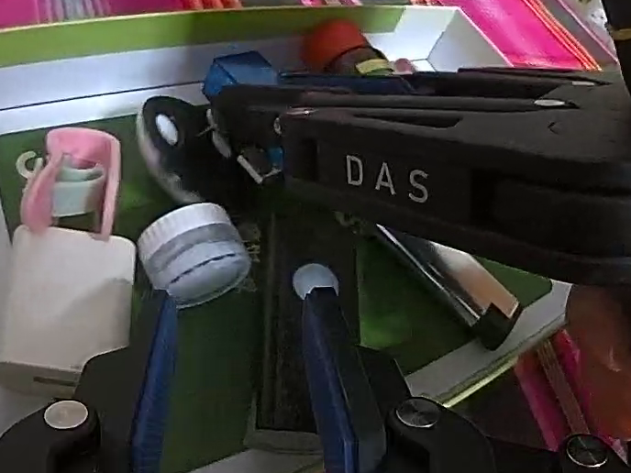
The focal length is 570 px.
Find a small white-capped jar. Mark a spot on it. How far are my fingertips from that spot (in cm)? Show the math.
Where the fingertips would meet: at (232, 307), depth ≈ 13.1 cm
Small white-capped jar: at (193, 253), depth ≈ 14.4 cm
Ahead = object depth - fingertip depth = 14.4 - 13.1 = 1.3 cm
Right of the fingertips ≈ -1.0 cm
Down from the fingertips ≈ -1.1 cm
Total distance = √(ahead² + right² + down²) = √(1.3² + (-1.0)² + (-1.1)²) = 2.0 cm
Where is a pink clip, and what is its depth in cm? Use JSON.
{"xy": [74, 180], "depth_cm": 13.7}
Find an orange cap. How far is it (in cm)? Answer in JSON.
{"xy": [340, 46], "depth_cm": 20.8}
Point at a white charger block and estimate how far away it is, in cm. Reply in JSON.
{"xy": [71, 308], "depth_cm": 12.5}
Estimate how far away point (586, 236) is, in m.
0.068
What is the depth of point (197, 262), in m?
0.143
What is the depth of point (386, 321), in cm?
17.0
